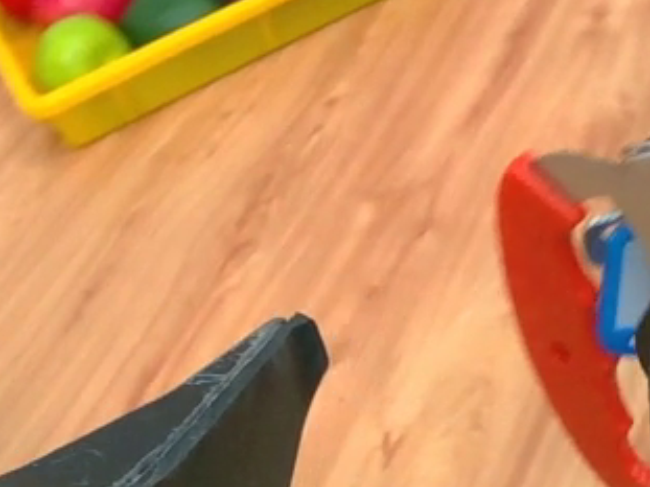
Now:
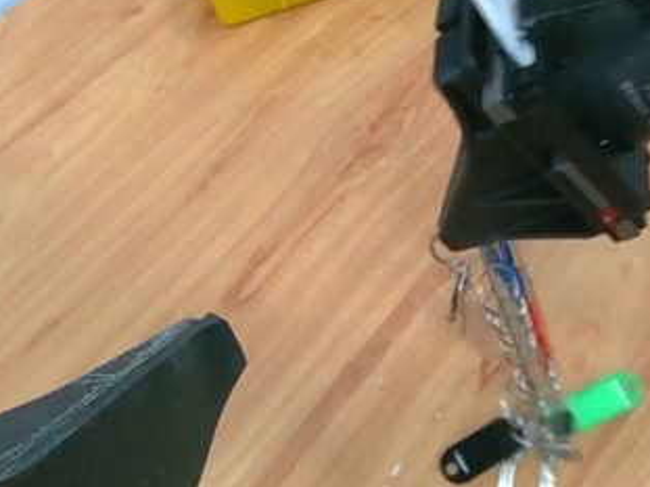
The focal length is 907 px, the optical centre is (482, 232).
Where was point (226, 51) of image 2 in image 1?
[80, 172]
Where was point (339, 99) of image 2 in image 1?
[202, 202]
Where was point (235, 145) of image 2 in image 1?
[103, 267]
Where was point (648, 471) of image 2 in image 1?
out of view
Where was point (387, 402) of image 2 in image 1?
out of view
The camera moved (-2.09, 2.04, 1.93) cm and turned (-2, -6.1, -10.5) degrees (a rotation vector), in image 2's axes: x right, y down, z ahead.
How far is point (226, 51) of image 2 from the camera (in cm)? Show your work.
Same point in image 1: (80, 172)
Lens distortion: small
Corrected for the turn = (80, 172) rotated by (2, 6.1, 10.5) degrees = (208, 82)
Disparity in y = 82 - 51 = 31 px
Pixels from centre = 82 - 232 = -150 px
Depth = (focal length × move down - pixels from centre × move ahead) / disparity = (907 × 2.04 - (-150) × 1.93) / 31 = (1850.28 - (-289.5)) / 31 = 2139.78 / 31 = 69.0 cm
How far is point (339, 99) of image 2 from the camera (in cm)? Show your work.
Same point in image 1: (202, 202)
Lens distortion: small
Corrected for the turn = (202, 202) rotated by (2, 6.1, 10.5) degrees = (316, 131)
Disparity in y = 131 - 99 = 32 px
Pixels from centre = 131 - 232 = -101 px
Depth = (focal length × move down - pixels from centre × move ahead) / disparity = (907 × 2.04 - (-101) × 1.93) / 32 = (1850.28 - (-194.93)) / 32 = 2045.21 / 32 = 63.9 cm
